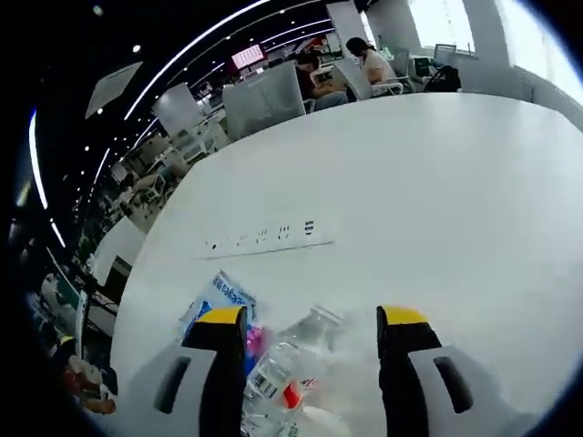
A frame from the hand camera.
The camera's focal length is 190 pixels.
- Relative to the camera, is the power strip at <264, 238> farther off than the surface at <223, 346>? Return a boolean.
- true
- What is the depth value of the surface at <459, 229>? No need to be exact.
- around 21 centimetres
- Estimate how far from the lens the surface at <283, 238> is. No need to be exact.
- around 32 centimetres
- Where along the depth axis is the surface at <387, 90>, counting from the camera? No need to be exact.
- around 145 centimetres
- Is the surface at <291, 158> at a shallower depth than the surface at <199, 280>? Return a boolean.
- false
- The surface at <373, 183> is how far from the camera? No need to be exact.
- around 32 centimetres
